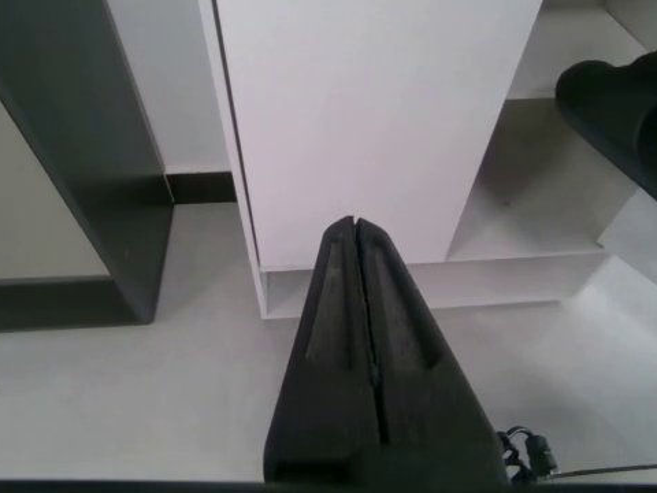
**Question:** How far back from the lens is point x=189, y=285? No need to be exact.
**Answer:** It's about 75 centimetres away.

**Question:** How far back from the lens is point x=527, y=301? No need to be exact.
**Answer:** It's about 77 centimetres away.

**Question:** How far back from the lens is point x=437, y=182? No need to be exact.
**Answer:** It's about 51 centimetres away.

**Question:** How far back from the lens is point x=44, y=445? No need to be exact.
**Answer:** It's about 61 centimetres away.

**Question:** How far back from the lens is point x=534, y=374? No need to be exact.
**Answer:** It's about 71 centimetres away.

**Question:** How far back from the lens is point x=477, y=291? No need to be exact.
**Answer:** It's about 76 centimetres away.

